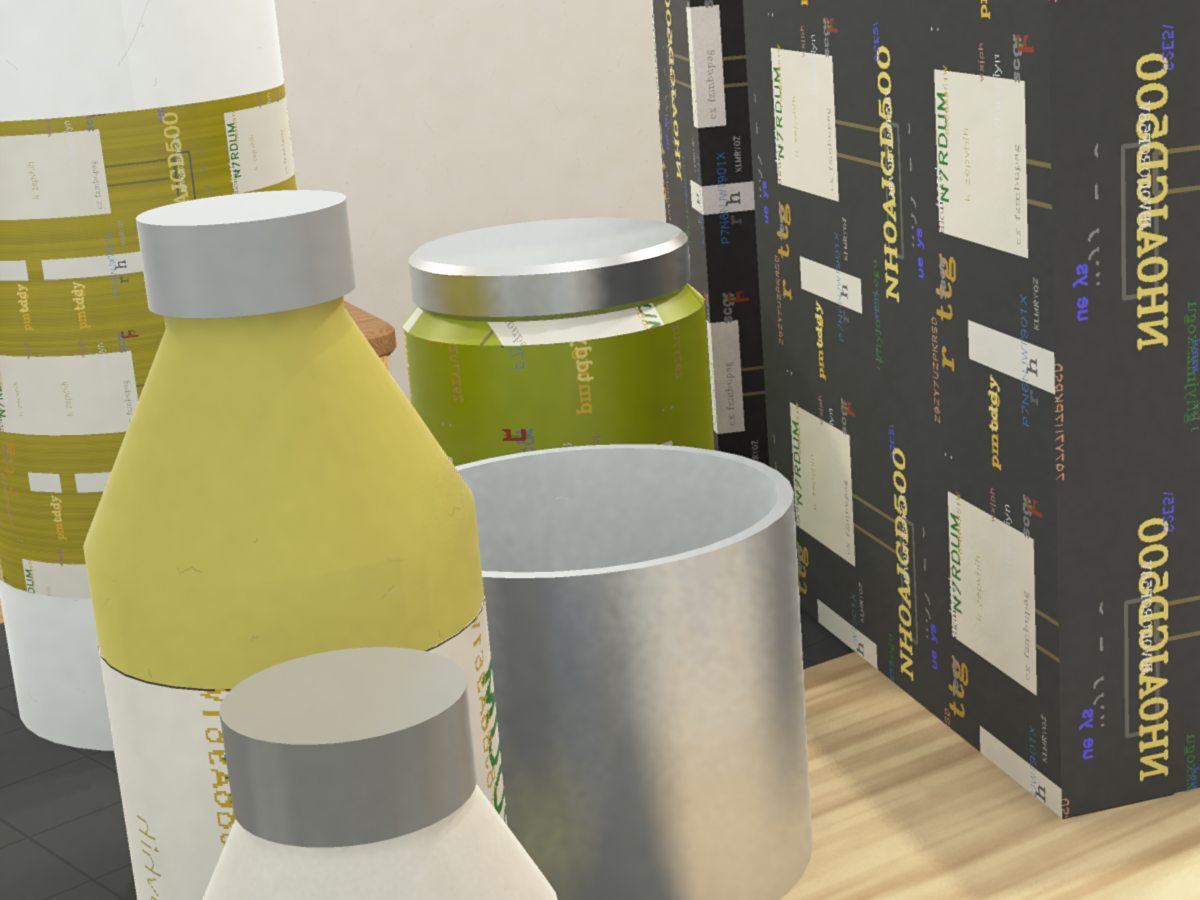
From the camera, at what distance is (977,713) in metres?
0.447

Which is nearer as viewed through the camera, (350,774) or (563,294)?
(350,774)

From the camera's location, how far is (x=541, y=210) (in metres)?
3.188

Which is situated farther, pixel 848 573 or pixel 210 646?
pixel 848 573

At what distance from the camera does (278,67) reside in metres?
0.488

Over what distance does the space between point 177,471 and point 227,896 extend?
65mm

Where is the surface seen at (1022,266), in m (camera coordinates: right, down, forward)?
(0.084, -0.036, 0.395)

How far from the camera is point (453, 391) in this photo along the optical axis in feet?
1.755

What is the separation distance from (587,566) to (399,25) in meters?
2.685

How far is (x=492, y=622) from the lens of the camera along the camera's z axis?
0.362m

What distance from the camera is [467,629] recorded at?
0.293 meters

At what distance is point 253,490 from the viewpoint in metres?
0.273

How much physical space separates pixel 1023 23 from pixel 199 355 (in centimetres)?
18.4

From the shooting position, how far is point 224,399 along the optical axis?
0.276 metres

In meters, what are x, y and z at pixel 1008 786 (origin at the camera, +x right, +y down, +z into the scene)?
(0.089, 0.073, 0.433)

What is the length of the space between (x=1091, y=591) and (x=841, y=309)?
11.2 cm

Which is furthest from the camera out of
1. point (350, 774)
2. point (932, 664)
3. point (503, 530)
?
point (932, 664)
